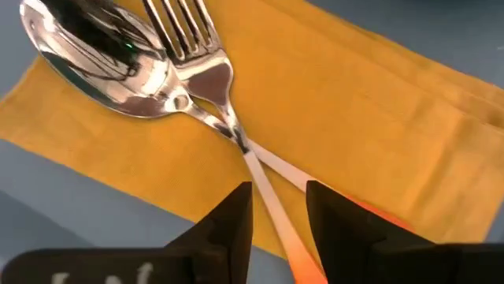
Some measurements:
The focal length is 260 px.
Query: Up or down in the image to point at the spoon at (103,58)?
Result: up
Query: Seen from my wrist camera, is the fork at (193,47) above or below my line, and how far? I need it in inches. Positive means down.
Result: -2.3
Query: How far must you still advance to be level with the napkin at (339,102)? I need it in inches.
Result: 1.3
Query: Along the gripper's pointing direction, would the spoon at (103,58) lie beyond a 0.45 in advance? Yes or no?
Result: yes
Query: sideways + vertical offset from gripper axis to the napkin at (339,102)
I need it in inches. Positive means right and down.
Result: +1.3, -1.2
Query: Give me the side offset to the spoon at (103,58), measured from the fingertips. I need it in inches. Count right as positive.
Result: -3.1
